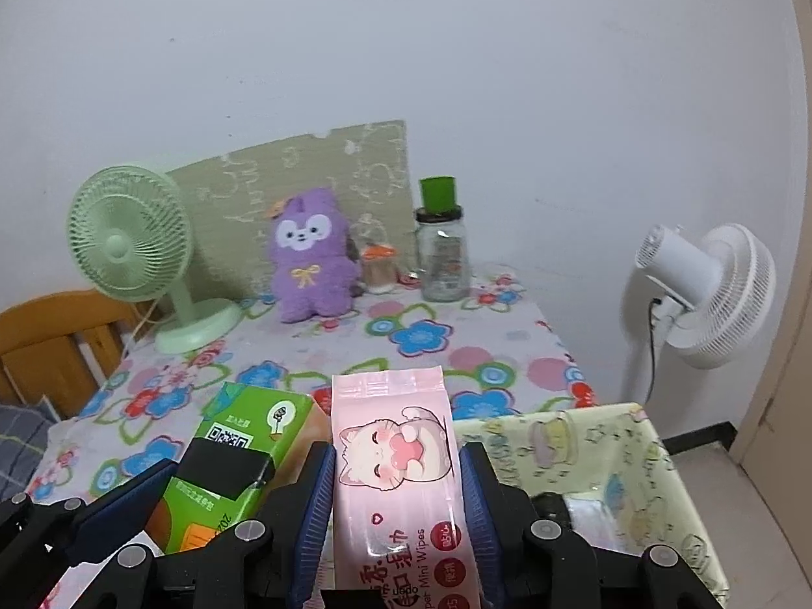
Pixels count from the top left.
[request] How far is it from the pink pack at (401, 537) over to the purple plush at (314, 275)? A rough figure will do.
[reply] about 0.54 m
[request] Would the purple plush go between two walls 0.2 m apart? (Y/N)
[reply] Y
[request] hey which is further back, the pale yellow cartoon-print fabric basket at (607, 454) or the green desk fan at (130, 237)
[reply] the green desk fan
